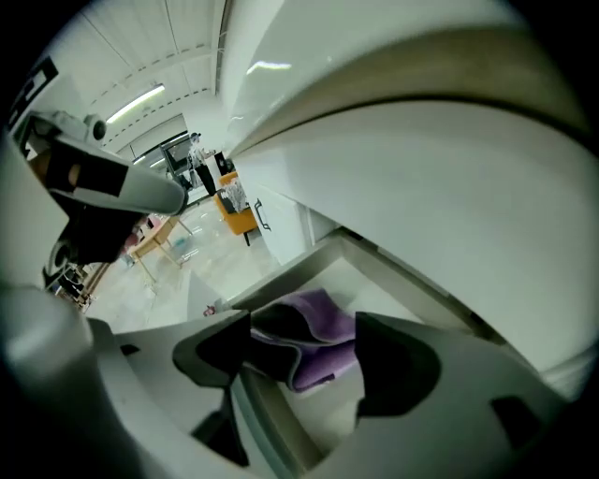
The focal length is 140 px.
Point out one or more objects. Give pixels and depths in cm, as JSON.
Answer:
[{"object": "open drawer", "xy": [370, 285], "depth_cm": 20.7}]

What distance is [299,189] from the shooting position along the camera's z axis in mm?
166

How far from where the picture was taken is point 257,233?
4.591ft

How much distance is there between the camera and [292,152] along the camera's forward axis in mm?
137

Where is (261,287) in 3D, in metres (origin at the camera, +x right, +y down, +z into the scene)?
(-0.058, 0.067, 0.196)

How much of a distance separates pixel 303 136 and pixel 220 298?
0.722 ft

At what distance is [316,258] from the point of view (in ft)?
0.751

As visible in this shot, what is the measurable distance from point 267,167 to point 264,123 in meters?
0.159

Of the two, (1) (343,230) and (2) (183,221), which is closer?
(1) (343,230)

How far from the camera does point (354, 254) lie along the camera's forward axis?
0.721 ft

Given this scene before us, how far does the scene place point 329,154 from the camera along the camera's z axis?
0.094 meters

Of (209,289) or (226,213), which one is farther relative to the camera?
(226,213)

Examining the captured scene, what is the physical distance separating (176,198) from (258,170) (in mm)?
249

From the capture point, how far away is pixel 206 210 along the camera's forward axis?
254.2cm

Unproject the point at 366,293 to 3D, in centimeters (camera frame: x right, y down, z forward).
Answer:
(10.1, 8.0, 20.0)

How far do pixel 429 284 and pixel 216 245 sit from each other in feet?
5.565

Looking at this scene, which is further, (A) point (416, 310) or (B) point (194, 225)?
(B) point (194, 225)

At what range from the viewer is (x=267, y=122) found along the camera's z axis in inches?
3.28
